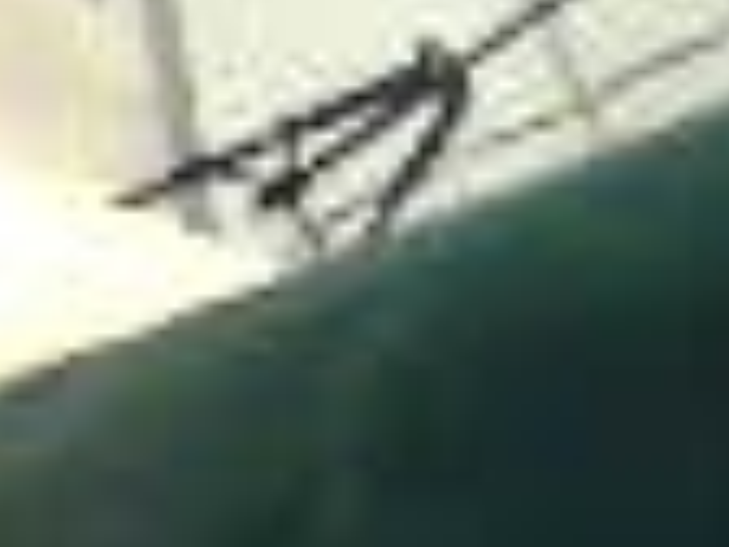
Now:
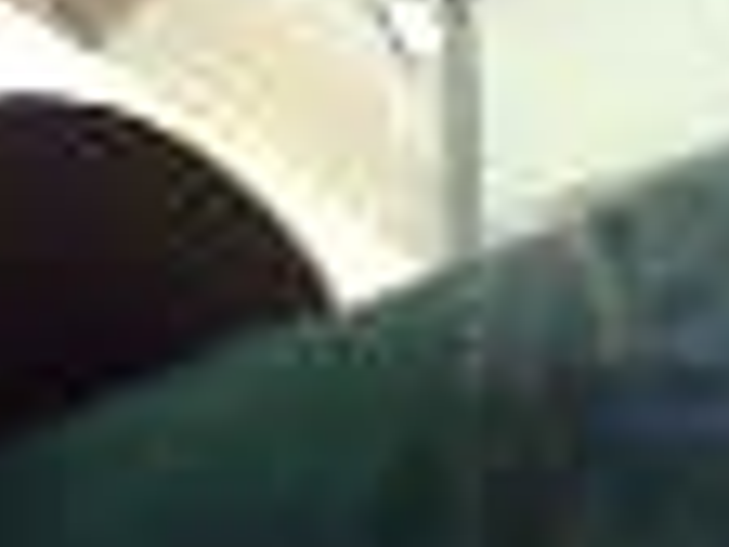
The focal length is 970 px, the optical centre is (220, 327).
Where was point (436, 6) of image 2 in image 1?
out of view
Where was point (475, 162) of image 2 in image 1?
[178, 75]
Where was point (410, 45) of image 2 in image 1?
out of view
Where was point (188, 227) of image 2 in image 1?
out of view
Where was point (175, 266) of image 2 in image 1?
out of view
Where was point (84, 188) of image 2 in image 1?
out of view
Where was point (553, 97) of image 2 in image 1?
out of view
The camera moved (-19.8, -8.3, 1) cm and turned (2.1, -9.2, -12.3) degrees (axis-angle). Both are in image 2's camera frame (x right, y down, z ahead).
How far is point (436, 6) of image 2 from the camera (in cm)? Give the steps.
In image 1: out of view, so can't triangulate
Estimated depth ≈ 245.7 cm
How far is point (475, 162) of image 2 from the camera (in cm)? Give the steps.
In image 1: (178, 75)
Lens distortion: small
Without the rotation = (178, 75) rotated by (-2.1, 9.2, 12.3) degrees = (384, 124)
Disparity in x = 384 − 475 = -91 px
Pixels from centre = 384 − 220 = 164 px
Depth = (focal length × move right − pixels from centre × move ahead) ÷ disparity = (970 × (-19.8) − 164 × 1) ÷ (-91) = (-19206 − 164) ÷ (-91) = -19370 ÷ (-91) = 212.9 cm
